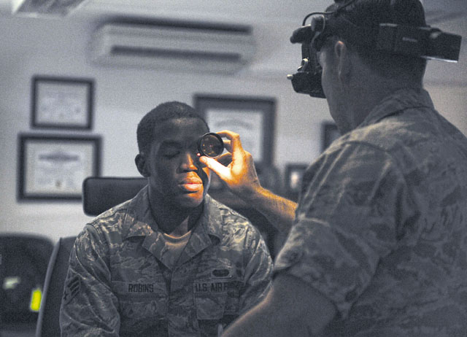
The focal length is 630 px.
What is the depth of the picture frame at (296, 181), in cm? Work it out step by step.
Edge pixels: (303, 163), (291, 199)
Real size ≈ 29.4 cm
Size in the image = √((303 − 291)² + (199 − 163)²) = 38 px
Distance from the camera = focal length × real size ÷ size in the image = 630 × 29.4 ÷ 38 = 487.4 cm
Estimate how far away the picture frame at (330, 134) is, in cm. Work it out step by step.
Edge pixels: (325, 121), (323, 151)
Real size ≈ 23.8 cm
Size in the image = √((325 − 323)² + (151 − 121)²) = 30 px
Distance from the camera = focal length × real size ÷ size in the image = 630 × 23.8 ÷ 30 = 499.8 cm
